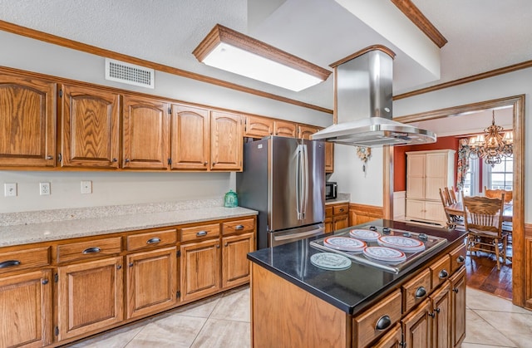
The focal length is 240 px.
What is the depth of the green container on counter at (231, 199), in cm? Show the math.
Endpoints: (231, 189), (231, 207)
Physical size ≈ 23.6 cm
Apparent size = 207 − 189 = 18 px
Depth = focal length × physical size / apparent size = 240 × 23.6 / 18 = 314.7 cm
